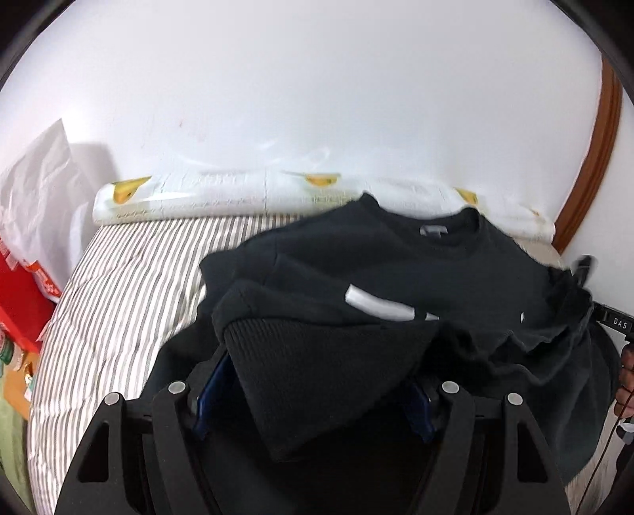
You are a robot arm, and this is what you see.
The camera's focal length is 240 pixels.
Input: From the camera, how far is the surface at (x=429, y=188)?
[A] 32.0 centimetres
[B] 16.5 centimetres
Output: [A]
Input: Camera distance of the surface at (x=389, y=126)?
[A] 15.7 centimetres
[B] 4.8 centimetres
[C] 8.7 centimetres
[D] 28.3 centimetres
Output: [D]
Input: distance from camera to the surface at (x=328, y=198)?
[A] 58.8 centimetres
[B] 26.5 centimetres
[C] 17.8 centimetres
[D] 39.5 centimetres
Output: [B]
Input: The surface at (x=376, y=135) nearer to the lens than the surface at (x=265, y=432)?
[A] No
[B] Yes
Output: [A]
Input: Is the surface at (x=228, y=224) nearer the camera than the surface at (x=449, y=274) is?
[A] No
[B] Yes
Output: [A]
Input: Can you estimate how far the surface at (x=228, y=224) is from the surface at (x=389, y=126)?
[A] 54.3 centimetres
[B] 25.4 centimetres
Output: [B]
